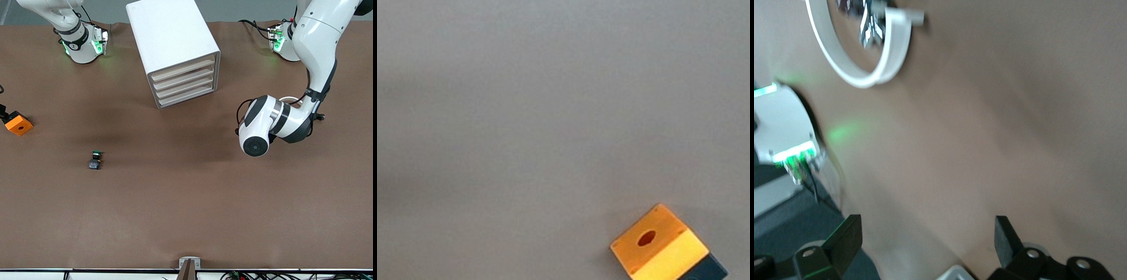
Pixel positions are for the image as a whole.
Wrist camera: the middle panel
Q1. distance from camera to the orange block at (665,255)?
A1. 0.534 m

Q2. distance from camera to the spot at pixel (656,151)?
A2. 0.588 m

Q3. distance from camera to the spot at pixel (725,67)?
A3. 0.582 m

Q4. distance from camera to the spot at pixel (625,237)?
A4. 0.593 m

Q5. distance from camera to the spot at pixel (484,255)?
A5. 0.579 m

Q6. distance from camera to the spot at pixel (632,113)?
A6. 0.574 m

